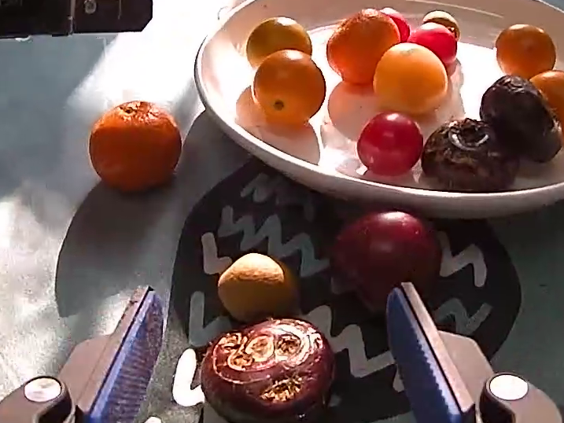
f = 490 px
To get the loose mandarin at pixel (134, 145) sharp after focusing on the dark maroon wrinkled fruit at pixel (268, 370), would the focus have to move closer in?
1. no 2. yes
1
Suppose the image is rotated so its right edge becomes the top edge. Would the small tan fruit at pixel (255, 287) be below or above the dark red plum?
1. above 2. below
2
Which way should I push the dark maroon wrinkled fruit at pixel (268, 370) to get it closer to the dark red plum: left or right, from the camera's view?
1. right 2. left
1
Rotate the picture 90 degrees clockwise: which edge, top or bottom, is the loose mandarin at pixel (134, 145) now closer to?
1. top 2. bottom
1
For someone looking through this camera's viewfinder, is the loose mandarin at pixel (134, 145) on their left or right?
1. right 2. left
2
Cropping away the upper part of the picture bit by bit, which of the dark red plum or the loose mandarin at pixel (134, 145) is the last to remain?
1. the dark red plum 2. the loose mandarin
1
